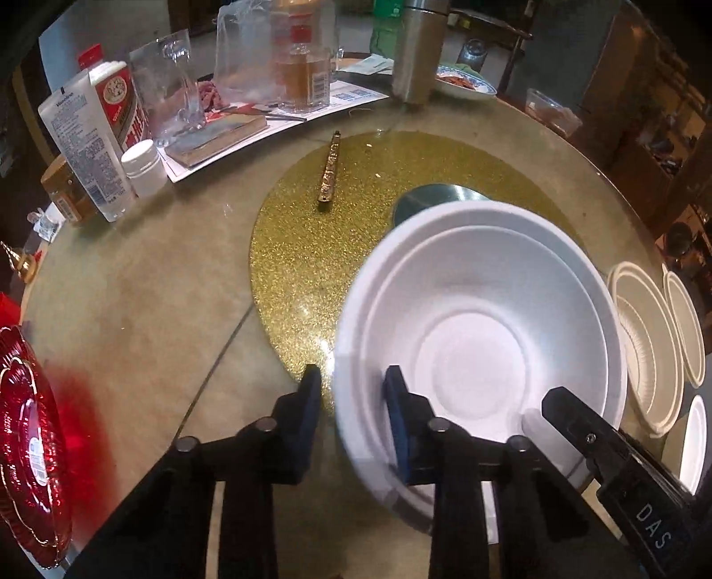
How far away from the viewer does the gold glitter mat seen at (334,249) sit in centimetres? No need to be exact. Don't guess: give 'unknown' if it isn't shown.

~19 cm

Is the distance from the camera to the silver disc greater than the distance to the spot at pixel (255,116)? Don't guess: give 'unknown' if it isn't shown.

no

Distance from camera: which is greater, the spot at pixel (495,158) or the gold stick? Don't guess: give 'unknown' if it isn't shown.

the spot at pixel (495,158)

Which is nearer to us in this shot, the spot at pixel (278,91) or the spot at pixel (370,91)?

the spot at pixel (278,91)

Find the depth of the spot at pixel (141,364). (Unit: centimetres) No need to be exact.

~16 cm

